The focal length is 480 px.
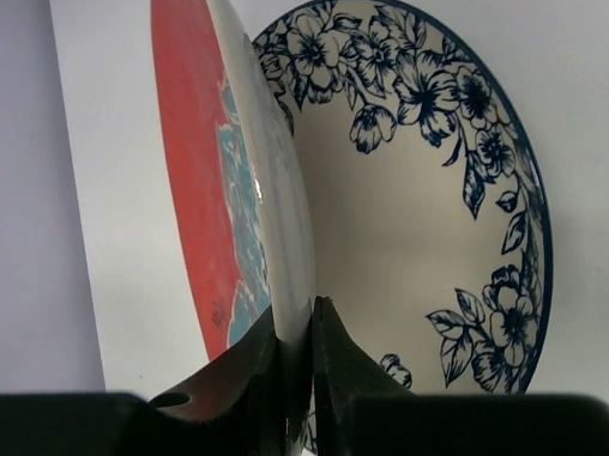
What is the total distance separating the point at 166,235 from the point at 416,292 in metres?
0.270

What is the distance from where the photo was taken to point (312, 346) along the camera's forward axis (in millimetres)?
101

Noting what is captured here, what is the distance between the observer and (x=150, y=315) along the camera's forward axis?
1.529 feet

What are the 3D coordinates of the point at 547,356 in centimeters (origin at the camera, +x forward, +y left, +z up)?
(20.4, -10.8, -5.7)

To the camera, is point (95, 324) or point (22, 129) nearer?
point (22, 129)

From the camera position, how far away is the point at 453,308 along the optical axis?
0.192 metres

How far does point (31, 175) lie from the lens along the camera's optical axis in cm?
53.2

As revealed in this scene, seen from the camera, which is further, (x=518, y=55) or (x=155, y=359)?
(x=155, y=359)

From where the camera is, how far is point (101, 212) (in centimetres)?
50.4

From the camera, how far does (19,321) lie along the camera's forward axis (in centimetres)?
53.6

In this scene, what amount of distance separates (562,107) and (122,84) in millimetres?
368

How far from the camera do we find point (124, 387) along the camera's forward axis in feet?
1.808

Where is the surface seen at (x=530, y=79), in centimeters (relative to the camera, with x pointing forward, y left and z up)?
(19.7, -9.4, 6.2)

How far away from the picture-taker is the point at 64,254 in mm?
563

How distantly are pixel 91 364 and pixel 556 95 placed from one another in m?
0.594

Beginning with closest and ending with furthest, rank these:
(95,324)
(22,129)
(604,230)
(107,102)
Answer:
1. (604,230)
2. (107,102)
3. (22,129)
4. (95,324)

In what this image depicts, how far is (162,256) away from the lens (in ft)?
1.403

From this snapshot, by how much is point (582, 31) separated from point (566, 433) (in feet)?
0.647

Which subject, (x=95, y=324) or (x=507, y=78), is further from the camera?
(x=95, y=324)

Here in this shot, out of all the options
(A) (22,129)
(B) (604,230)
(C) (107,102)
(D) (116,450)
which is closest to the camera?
(D) (116,450)

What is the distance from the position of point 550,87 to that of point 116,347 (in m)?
0.512

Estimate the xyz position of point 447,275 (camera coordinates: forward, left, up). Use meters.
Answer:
(0.195, -0.060, -0.020)

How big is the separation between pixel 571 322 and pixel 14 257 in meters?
0.546
